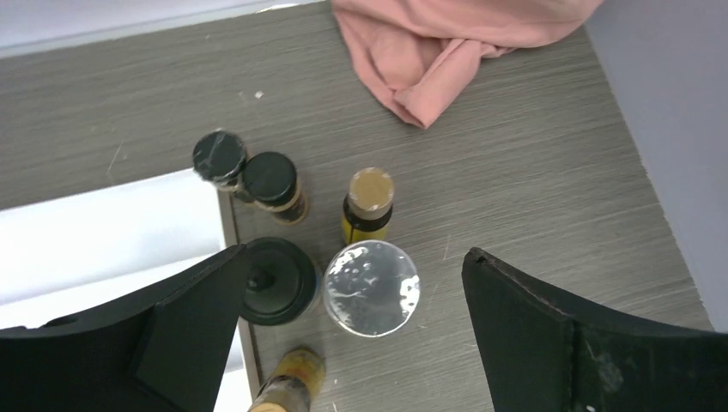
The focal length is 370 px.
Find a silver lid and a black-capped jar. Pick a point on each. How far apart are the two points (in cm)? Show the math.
Silver lid: pixel (370, 278), depth ≈ 21.7 cm
Black-capped jar: pixel (271, 180), depth ≈ 27.6 cm
Offset in the image plane ≈ 9.5 cm
Depth offset = 27.6 − 21.7 = 5.9 cm
Total distance = √(offset in the image plane² + depth offset²) = √(9.5² + 5.9²) = 11.2 cm
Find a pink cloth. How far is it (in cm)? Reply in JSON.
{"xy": [418, 40], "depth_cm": 39.2}
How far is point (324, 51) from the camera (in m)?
0.419
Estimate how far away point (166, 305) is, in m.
0.089
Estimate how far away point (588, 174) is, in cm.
39.5
